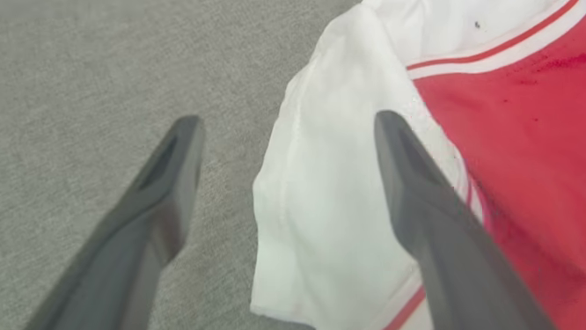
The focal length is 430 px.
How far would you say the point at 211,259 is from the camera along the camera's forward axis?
0.19 m

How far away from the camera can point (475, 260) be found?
0.226 ft

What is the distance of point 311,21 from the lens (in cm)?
25.2

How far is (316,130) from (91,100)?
12.9 centimetres

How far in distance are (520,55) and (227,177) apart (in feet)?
0.55

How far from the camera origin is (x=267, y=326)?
7.27 inches

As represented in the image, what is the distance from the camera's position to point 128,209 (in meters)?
0.08

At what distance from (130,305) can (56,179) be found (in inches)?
6.56

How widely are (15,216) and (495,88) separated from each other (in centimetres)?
23.8

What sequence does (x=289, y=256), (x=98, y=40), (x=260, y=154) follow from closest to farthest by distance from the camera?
1. (x=289, y=256)
2. (x=260, y=154)
3. (x=98, y=40)

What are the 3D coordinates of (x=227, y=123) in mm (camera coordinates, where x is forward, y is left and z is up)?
(222, 34, 22)

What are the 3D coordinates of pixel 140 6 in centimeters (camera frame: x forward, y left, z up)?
(26.2, 9.7, 10.0)

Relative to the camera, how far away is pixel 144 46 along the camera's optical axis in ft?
0.81

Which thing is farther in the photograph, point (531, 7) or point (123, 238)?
point (531, 7)

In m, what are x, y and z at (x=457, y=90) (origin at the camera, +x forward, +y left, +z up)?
(0.208, -0.081, 0.037)

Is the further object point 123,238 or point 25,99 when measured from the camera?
point 25,99

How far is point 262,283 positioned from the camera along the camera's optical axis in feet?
0.60

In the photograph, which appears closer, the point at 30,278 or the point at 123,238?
the point at 123,238

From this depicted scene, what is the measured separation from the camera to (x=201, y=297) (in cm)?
18.8

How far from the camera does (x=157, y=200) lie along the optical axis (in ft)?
0.26

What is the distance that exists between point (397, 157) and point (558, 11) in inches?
8.12

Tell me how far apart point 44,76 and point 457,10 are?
240mm

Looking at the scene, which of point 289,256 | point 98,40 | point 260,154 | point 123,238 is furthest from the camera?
point 98,40
